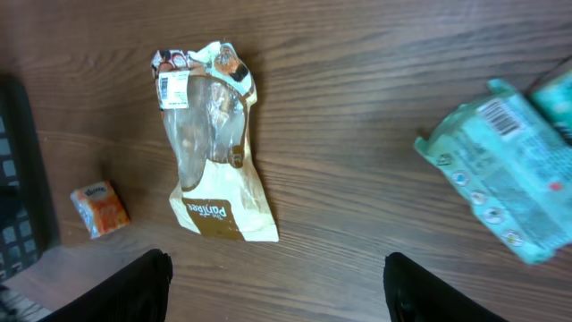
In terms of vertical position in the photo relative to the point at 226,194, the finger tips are further down.
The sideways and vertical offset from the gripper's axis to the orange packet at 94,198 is 27.6 cm left and 15.2 cm down.
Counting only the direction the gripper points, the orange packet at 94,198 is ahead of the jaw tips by 28.2 cm.
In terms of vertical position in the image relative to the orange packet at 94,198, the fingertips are further down.
